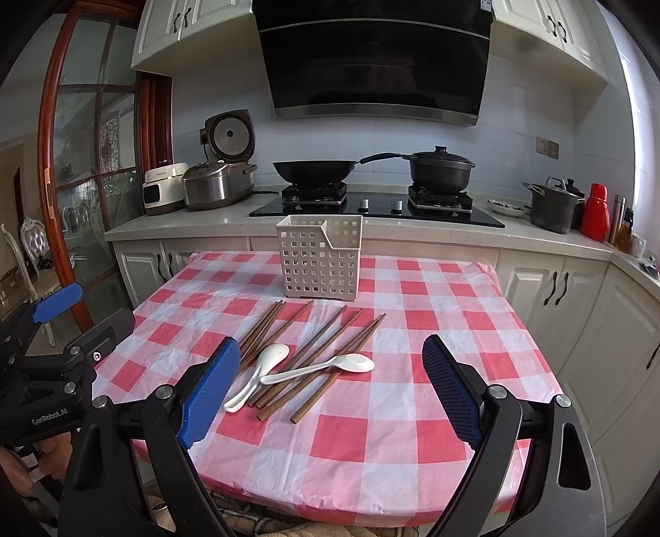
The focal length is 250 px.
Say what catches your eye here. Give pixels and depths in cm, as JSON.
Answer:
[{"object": "red-and-white checked tablecloth", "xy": [413, 413], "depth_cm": 25.7}, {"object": "cream lattice utensil basket", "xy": [320, 256], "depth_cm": 45.1}]

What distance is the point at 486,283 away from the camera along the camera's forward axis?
1.730 ft

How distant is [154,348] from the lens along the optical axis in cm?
34.9

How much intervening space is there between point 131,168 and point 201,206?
2.432ft

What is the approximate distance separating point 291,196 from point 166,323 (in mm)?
610

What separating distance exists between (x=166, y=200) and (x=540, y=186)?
1529 mm

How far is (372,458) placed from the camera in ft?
0.69

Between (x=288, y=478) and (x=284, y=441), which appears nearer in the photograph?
(x=288, y=478)

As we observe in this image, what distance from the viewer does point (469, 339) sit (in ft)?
1.20

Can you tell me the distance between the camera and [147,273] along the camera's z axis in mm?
865

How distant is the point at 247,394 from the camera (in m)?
0.28

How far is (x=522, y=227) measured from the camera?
671 mm

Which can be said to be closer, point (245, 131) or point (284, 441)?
point (284, 441)

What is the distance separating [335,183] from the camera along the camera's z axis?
2.899 feet

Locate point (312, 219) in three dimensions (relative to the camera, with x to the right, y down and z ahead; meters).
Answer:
(-0.038, -0.108, 0.504)

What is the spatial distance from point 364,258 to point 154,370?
1.799 ft

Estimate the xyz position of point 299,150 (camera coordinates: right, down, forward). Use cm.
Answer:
(-15.5, -59.5, 113.3)

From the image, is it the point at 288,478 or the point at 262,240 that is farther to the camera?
the point at 262,240
